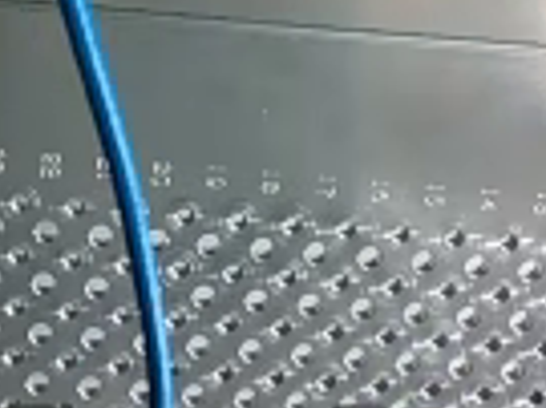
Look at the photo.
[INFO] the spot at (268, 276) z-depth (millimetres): 451
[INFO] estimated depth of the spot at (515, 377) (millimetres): 471
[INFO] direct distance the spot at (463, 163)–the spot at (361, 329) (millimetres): 71
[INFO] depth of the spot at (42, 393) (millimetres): 455
